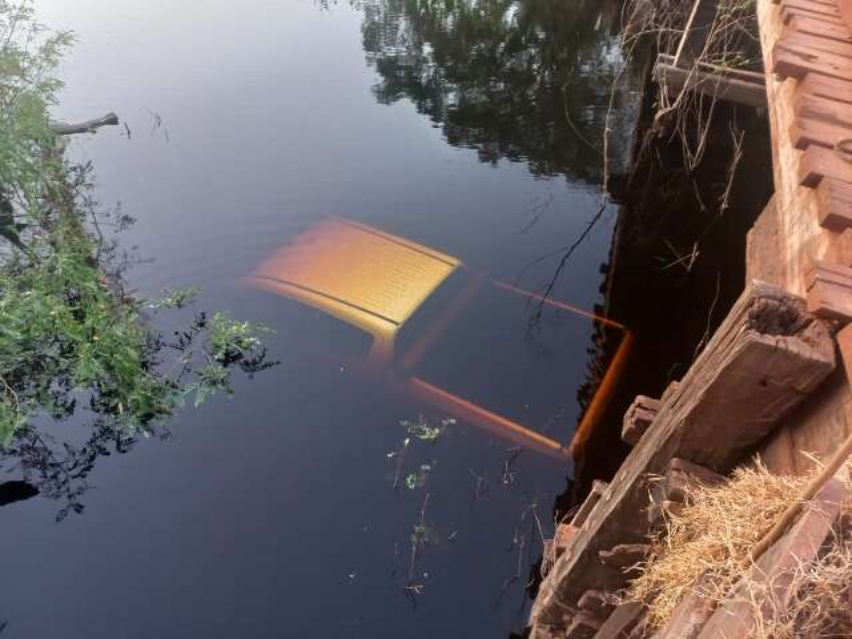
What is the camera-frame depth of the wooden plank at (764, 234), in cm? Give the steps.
Edges: (773, 195), (773, 285)
Physical size across the view ≈ 39.1 cm
Size in pixels = 285 − 195 = 90 px
Focal length ≈ 650 px
Distance from the camera = focal length × physical size ÷ size in pixels = 650 × 39.1 ÷ 90 = 282.4 cm
